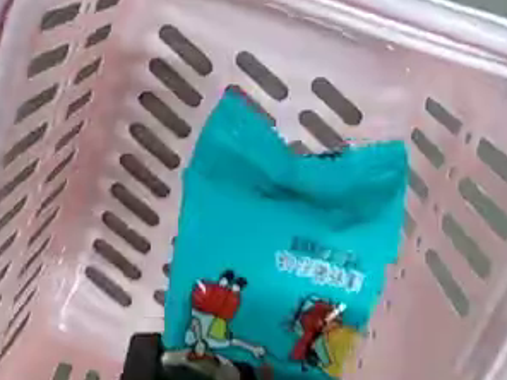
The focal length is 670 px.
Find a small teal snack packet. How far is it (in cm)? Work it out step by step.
Location: (290, 247)
Edges: (178, 228), (382, 290)
Size in pixels = √((382 − 178)² + (290 − 228)²) = 213 px
Real size ≈ 4.4 cm
Depth = focal length × real size ÷ size in pixels = 670 × 4.4 ÷ 213 = 13.8 cm
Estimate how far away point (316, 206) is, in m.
0.138
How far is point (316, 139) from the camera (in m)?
0.349
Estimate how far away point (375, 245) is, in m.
0.136
